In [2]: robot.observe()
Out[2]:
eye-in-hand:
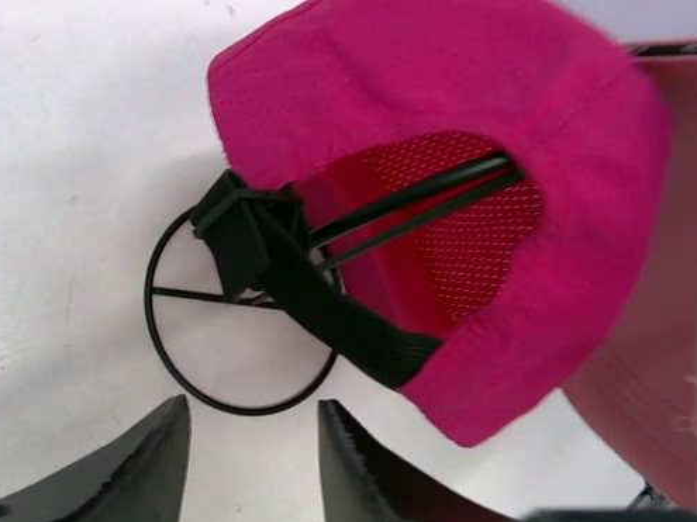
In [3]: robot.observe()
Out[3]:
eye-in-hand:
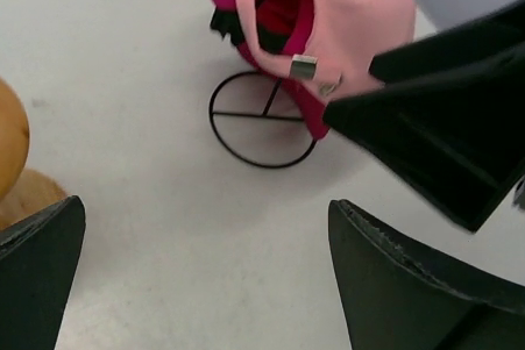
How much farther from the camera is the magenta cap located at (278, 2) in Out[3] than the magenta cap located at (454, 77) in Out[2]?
265 mm
